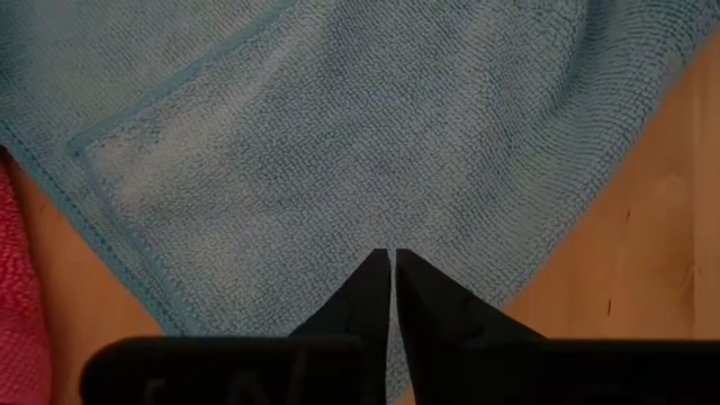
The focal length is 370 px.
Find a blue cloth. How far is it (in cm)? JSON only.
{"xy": [253, 138], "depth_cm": 13.2}
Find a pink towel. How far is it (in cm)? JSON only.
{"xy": [24, 336], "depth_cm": 11.5}
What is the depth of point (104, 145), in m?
0.13
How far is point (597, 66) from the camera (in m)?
0.14
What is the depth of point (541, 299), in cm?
13.0
